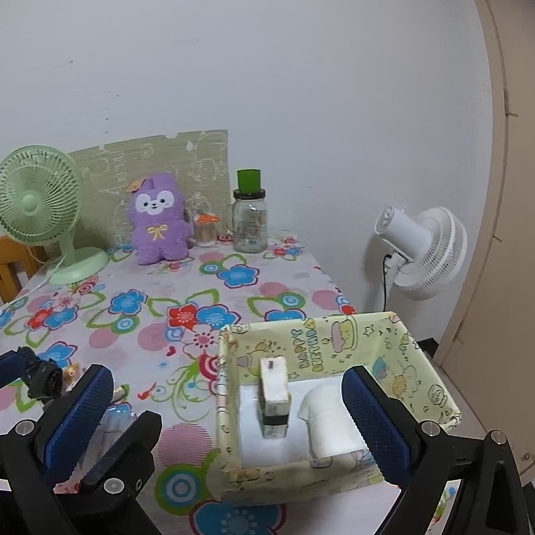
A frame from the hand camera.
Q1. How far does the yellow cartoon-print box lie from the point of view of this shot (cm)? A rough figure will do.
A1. 24 cm

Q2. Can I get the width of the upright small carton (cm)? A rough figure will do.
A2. 3 cm

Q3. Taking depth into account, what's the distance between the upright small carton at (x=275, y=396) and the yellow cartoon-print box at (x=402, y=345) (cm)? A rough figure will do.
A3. 14 cm

